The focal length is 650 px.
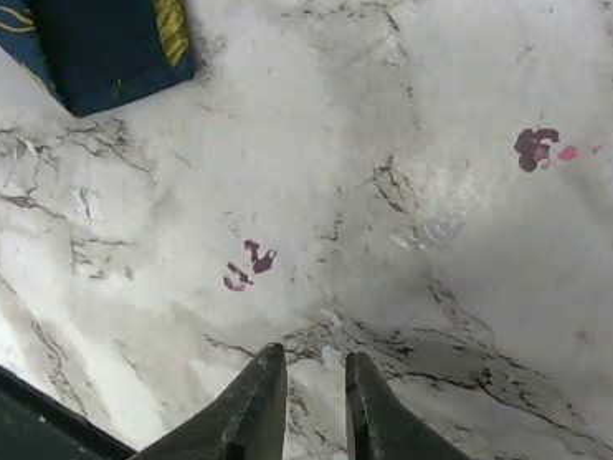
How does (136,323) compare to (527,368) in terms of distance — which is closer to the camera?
(527,368)

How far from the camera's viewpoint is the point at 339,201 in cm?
15.8

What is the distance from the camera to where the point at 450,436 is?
156mm

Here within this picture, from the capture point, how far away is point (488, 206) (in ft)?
0.450

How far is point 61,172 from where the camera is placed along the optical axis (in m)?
0.215

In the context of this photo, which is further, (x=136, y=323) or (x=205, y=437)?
(x=136, y=323)

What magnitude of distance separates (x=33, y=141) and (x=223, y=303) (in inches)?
3.46

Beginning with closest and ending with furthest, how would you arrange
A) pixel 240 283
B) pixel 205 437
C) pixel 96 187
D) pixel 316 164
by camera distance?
pixel 205 437
pixel 316 164
pixel 240 283
pixel 96 187

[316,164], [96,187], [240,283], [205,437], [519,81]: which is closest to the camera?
[205,437]

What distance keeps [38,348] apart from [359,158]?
0.164 metres

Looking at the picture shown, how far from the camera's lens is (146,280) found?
20.5 centimetres

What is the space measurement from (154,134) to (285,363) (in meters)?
0.074

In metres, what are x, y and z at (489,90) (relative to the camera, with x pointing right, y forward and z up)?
(0.037, 0.132, 0.028)

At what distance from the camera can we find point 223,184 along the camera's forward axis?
177 millimetres

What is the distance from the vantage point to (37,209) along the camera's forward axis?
0.747 feet

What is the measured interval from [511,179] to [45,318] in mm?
182

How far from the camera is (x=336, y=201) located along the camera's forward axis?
159mm

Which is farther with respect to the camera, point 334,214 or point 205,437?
point 334,214

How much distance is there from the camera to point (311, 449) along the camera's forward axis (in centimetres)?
18.4

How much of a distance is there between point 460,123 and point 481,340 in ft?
0.160

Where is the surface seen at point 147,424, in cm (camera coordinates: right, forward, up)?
(-5.5, 22.4, -6.8)

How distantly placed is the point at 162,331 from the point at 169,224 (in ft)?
0.123

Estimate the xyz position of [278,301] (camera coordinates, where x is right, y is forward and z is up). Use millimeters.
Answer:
(-8, 177, -20)
